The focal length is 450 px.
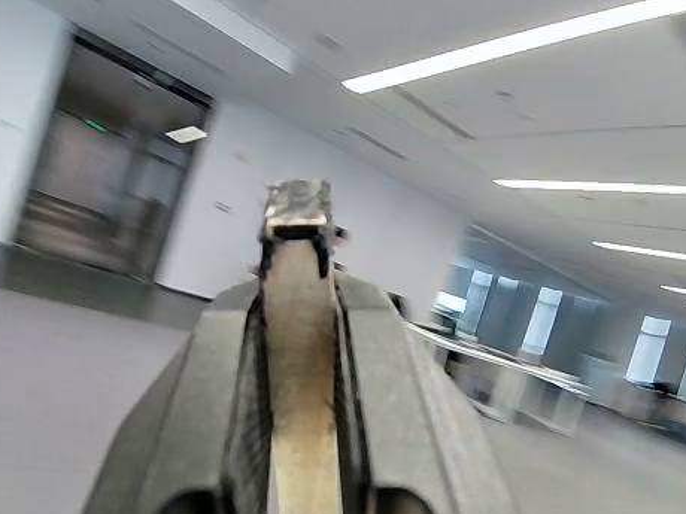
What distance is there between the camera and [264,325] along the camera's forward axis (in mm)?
81

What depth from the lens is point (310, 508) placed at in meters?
0.096

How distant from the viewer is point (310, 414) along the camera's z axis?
0.086 metres

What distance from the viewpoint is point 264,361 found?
0.081 m

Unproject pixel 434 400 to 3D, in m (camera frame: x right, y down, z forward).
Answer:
(0.012, 0.019, 0.061)

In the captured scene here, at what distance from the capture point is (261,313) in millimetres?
81

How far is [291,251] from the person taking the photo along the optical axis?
0.251ft

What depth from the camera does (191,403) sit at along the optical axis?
0.198ft

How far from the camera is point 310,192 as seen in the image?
0.284ft

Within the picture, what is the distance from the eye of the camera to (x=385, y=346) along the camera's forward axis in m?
0.070
